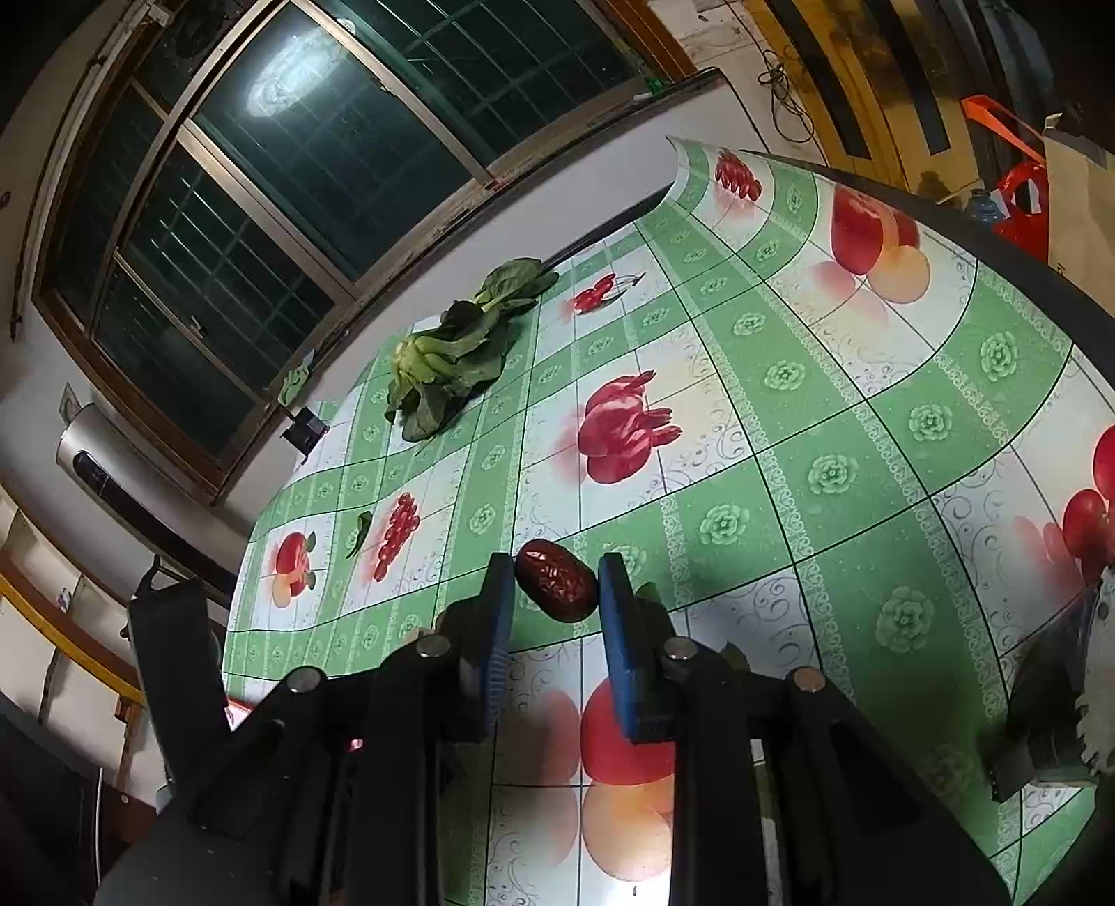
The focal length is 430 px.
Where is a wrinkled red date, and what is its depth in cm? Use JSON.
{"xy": [557, 582], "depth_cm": 11.3}
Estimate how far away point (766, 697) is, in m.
0.066
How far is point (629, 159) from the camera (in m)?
0.954
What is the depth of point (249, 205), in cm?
98.5
